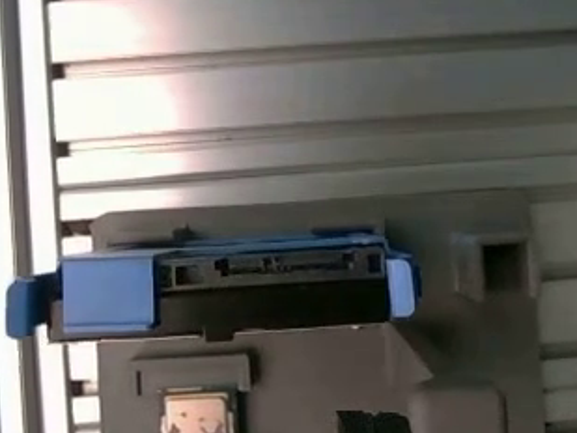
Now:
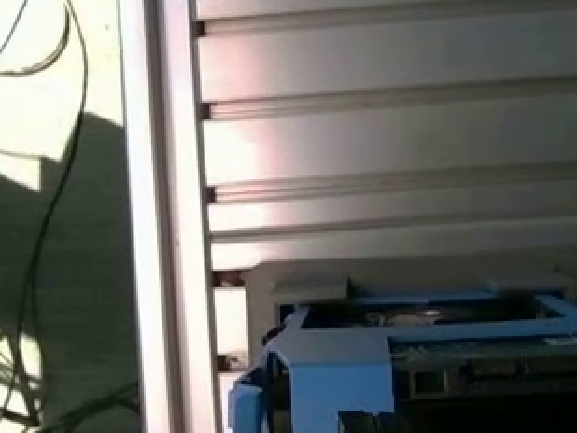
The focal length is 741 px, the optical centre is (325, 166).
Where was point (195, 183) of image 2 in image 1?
[45, 139]
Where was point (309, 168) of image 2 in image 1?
[152, 125]
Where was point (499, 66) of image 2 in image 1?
[330, 31]
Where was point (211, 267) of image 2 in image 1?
[60, 218]
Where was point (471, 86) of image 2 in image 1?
[304, 49]
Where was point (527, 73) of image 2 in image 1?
[355, 38]
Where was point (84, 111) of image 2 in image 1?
out of view
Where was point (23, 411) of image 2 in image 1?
out of view
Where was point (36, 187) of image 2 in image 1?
out of view
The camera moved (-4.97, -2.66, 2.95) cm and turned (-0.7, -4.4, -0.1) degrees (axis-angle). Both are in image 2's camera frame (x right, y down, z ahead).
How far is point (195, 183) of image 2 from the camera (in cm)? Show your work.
Match in image 1: (45, 139)
Lens distortion: small
Corrected for the turn = (45, 139) rotated by (0.7, 4.4, 0.1) degrees = (108, 130)
Shift in x = 108 - 195 = -87 px
Pixels from centre = 108 - 325 = -217 px
Depth = (focal length * move right - pixels from centre * move ahead) / shift = (741 * (-4.97) - (-217) * 2.95) / (-87) = (-3682.77 - (-640.15)) / (-87) = -3042.62 / (-87) = 35.0 cm
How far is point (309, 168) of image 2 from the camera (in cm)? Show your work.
Match in image 1: (152, 125)
Lens distortion: small
Corrected for the turn = (152, 125) rotated by (0.7, 4.4, 0.1) degrees = (211, 116)
Shift in x = 211 - 309 = -98 px
Pixels from centre = 211 - 325 = -114 px
Depth = (focal length * move right - pixels from centre * move ahead) / shift = (741 * (-4.97) - (-114) * 2.95) / (-98) = (-3682.77 - (-336.3)) / (-98) = -3346.47 / (-98) = 34.1 cm
